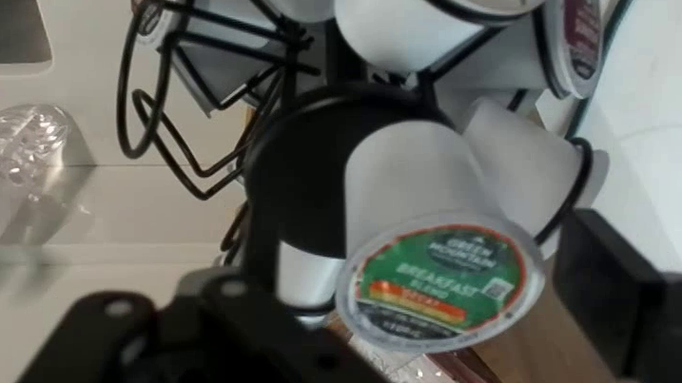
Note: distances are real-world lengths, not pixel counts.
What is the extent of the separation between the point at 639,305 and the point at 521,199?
9.4 cm

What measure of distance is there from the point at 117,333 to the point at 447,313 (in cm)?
9.5

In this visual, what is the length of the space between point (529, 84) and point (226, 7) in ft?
0.344

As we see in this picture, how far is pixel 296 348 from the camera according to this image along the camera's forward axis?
0.097 metres

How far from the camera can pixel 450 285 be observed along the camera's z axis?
0.559 feet

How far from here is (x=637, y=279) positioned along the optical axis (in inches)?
5.24

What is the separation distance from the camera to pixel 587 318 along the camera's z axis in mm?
153

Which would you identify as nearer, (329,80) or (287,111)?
(287,111)

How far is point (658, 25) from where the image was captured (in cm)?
56.3

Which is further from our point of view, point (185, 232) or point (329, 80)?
point (185, 232)

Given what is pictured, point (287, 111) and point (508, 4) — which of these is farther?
point (287, 111)

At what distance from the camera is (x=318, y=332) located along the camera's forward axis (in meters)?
0.102

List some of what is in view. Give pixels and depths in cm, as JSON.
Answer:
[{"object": "container", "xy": [438, 275], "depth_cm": 16.8}]

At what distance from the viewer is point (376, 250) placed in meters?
0.161

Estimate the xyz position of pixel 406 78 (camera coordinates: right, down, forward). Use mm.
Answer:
(20, -34, 212)

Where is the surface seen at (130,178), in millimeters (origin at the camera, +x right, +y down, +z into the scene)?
(-194, -12, 630)

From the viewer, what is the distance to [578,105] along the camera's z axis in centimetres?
61.3
